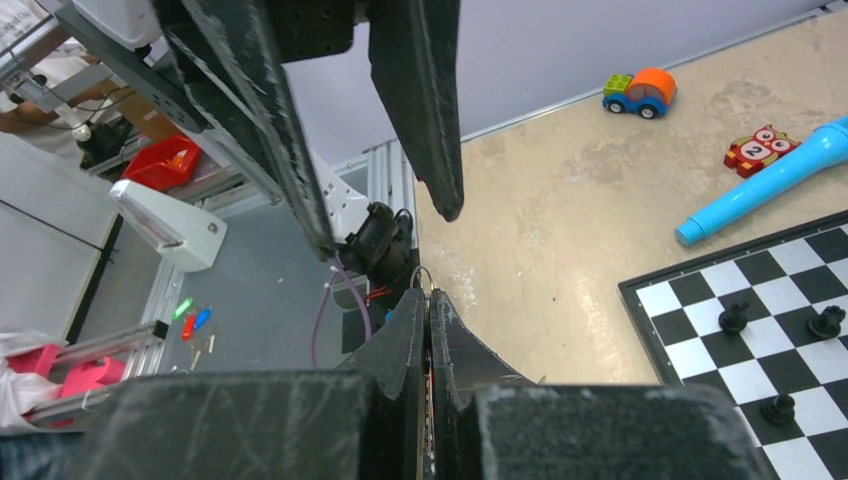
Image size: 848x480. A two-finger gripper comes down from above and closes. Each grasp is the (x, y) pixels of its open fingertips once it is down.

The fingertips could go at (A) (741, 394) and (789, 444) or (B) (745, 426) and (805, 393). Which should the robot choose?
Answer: B

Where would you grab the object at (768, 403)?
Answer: [[741, 411], [817, 412]]

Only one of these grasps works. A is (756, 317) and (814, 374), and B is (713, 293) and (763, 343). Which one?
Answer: B

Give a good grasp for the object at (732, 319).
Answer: [[733, 294], [735, 350]]

